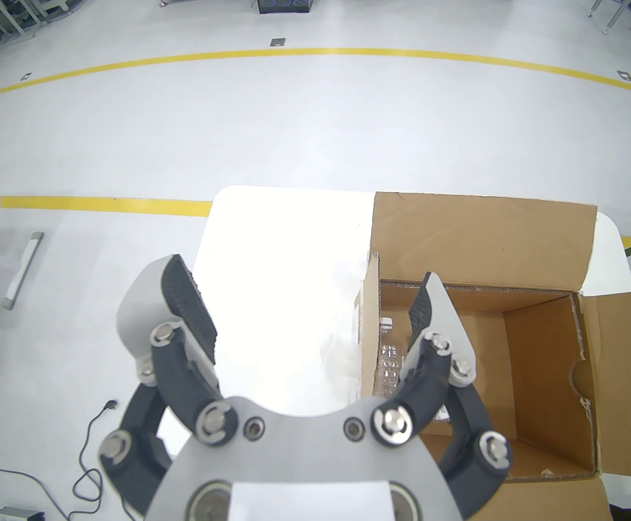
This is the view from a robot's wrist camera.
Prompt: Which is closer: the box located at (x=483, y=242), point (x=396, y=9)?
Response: box located at (x=483, y=242)

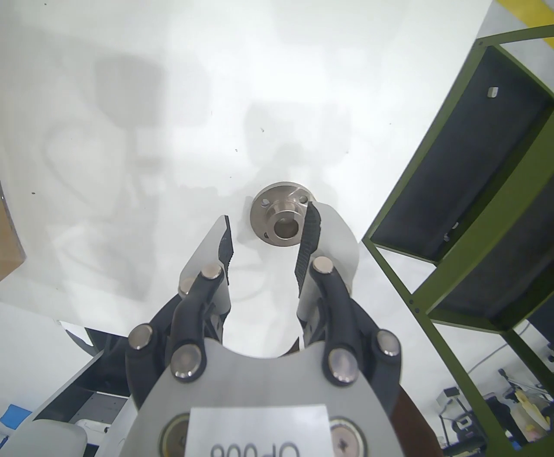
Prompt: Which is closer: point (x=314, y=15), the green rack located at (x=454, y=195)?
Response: point (x=314, y=15)

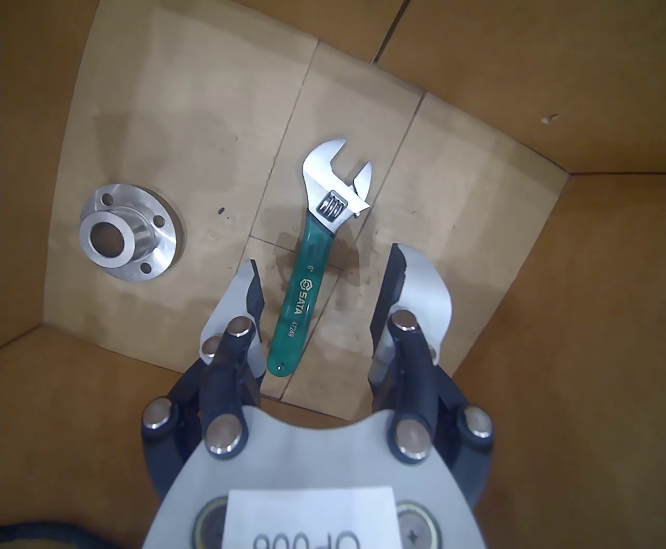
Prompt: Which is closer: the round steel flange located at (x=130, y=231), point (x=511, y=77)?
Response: point (x=511, y=77)

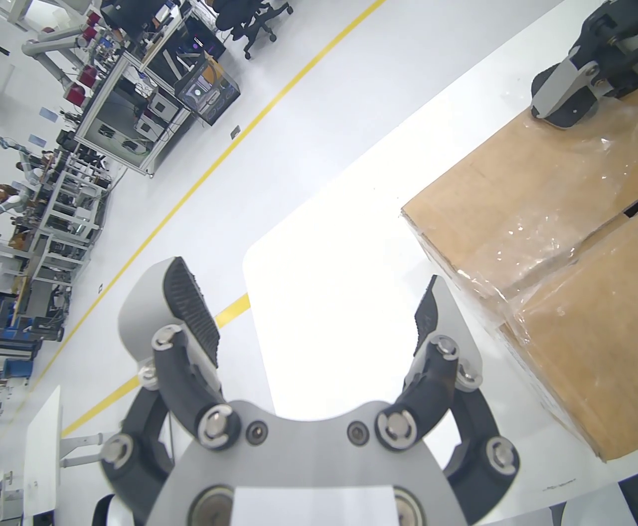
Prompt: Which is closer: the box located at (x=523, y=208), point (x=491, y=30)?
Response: box located at (x=523, y=208)

